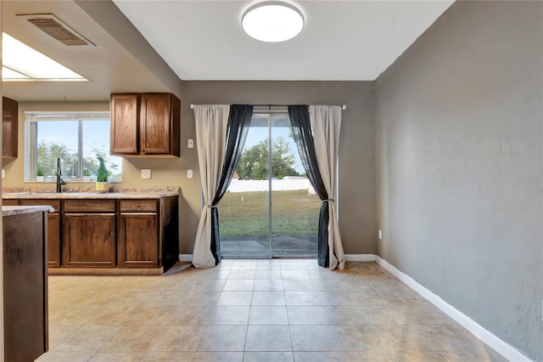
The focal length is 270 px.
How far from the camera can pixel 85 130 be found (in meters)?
3.79

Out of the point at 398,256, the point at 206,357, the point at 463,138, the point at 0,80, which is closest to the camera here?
the point at 0,80

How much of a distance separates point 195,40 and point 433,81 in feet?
7.34

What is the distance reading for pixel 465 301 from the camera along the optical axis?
2.00 metres

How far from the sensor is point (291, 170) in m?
3.76

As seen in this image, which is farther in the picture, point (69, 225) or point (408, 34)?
point (69, 225)

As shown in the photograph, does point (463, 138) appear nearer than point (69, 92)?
Yes

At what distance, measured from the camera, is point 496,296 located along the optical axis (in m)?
1.74

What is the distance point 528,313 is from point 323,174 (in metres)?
2.29

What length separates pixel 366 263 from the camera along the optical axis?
356 centimetres

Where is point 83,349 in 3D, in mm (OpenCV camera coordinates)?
(-1248, 1119, 1770)

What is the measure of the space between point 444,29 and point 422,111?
678 mm

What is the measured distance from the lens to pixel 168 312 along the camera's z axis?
2.24m

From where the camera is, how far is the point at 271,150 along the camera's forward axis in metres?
3.74

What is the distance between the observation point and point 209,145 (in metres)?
3.51

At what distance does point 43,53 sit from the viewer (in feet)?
7.61

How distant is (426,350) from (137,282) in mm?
2728

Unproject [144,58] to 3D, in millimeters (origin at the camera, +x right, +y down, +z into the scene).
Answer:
(-1234, -1193, 2592)

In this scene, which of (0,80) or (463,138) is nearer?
(0,80)

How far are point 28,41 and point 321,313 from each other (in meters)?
3.23

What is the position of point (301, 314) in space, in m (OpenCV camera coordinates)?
(0.25, 1.10, 2.19)

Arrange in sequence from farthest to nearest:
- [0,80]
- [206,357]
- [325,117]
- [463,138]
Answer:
[325,117] → [463,138] → [206,357] → [0,80]

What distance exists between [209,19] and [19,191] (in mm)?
3635
